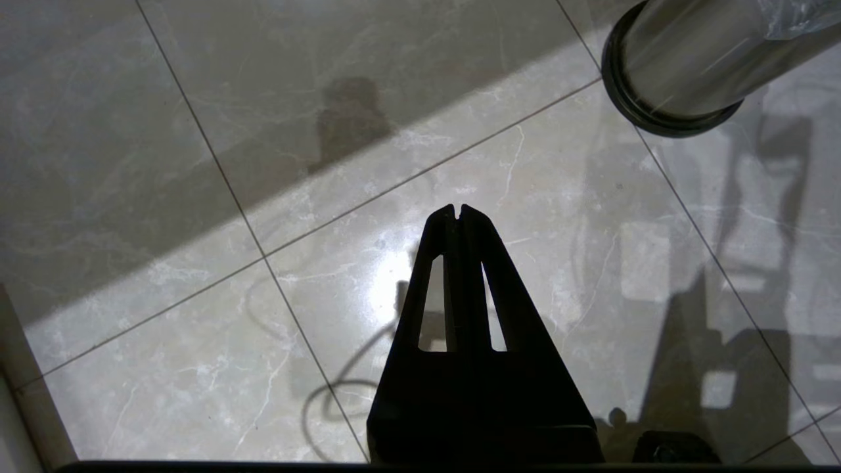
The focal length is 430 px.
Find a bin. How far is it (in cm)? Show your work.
Position in the image: (690, 58)
Endpoints: (600, 68), (793, 68)
Size in the image = 793 − 600 = 193 px
Physical size ≈ 24.1 cm
Depth = focal length × physical size ÷ size in the image = 430 × 24.1 ÷ 193 = 53.7 cm
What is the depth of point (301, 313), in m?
0.62
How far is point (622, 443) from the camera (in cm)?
60.0
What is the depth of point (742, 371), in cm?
61.1
